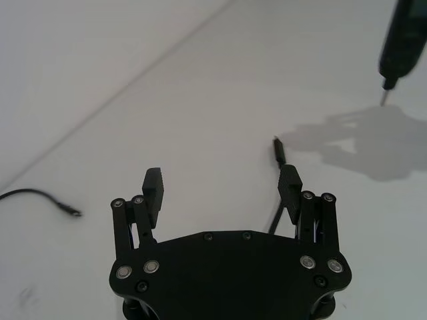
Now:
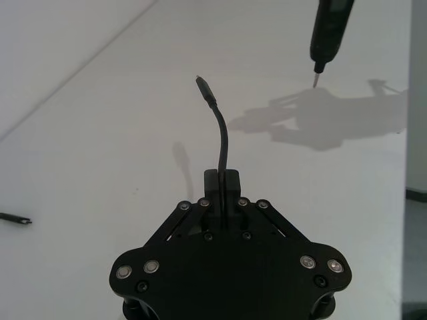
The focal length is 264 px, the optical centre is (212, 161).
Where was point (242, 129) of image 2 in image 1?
[292, 146]
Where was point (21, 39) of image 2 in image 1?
[98, 48]
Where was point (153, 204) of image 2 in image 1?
[188, 215]
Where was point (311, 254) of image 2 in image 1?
on the gripper
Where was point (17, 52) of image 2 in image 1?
[94, 59]
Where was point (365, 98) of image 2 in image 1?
out of view
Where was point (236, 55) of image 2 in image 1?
[297, 64]
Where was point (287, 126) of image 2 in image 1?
[344, 147]
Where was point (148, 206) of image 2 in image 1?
[182, 216]
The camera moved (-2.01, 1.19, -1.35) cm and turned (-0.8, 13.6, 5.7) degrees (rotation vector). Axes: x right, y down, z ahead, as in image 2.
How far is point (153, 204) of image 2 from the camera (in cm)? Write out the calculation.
Same point in image 1: (188, 215)
Lens distortion: small
Corrected for the turn = (188, 215) rotated by (0.8, -13.6, -5.7) degrees = (128, 219)
Shift in x = 128 − 153 = -25 px
Pixels from centre = 128 − 212 = -84 px
Depth = (focal length × move right − pixels from centre × move ahead) ÷ shift = (264 × (-2.01) − (-84) × (-1.35)) ÷ (-25) = (-530.64 − 113.4) ÷ (-25) = -644.04 ÷ (-25) = 25.8 cm
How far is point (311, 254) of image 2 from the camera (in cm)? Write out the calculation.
Same point in image 1: it moves with the camera, so can't triangulate
Depth ≈ 10.3 cm
